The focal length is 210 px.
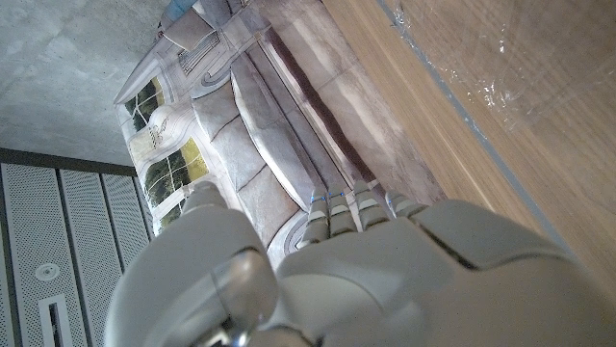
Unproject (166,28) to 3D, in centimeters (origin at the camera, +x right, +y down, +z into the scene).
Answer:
(-55.6, -56.5, 87.4)

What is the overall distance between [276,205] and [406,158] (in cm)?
37.7

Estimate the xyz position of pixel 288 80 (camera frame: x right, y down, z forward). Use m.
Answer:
(-0.048, -0.290, 0.685)

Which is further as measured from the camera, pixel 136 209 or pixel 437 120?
pixel 136 209

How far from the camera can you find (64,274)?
102.1cm

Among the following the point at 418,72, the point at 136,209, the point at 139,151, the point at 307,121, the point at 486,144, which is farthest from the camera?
the point at 136,209

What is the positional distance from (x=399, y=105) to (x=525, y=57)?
0.33 metres

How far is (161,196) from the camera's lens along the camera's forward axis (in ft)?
2.45

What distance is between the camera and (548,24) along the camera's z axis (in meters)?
0.15

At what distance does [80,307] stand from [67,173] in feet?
2.28

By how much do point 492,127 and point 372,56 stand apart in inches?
13.38

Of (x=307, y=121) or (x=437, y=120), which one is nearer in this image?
(x=437, y=120)

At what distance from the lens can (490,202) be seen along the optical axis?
34.8 centimetres

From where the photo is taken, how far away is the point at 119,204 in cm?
136.5

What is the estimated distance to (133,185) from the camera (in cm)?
148.8

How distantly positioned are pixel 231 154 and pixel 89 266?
1.08 m

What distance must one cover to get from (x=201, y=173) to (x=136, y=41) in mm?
672

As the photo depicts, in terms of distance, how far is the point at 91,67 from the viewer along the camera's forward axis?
93.9cm

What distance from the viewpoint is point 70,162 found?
4.147ft

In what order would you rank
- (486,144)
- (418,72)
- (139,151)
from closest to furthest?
1. (486,144)
2. (418,72)
3. (139,151)

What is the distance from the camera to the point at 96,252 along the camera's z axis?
115.9 centimetres

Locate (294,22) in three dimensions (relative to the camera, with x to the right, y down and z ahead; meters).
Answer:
(-0.030, -0.474, 0.707)

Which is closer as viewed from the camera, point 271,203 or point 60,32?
point 271,203
